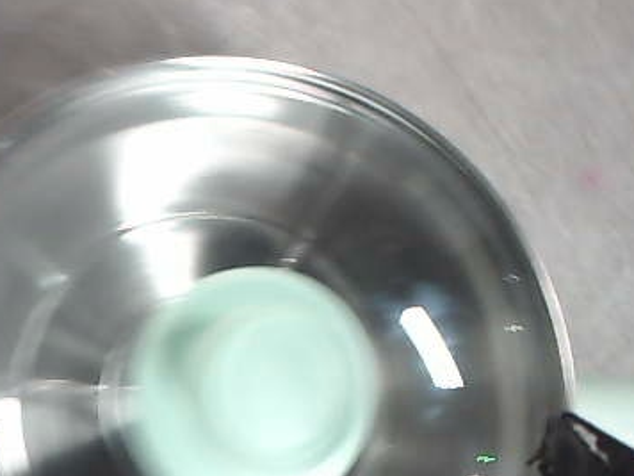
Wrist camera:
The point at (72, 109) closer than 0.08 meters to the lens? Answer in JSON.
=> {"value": false}
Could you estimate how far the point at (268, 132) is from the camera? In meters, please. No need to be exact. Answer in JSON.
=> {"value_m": 0.20}
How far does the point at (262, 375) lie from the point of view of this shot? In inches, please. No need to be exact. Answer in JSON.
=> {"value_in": 5}
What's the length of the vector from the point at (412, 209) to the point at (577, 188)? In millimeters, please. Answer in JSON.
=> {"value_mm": 191}
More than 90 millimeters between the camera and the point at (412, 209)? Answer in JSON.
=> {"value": true}
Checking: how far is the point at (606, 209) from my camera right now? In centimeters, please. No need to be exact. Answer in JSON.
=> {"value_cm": 38}
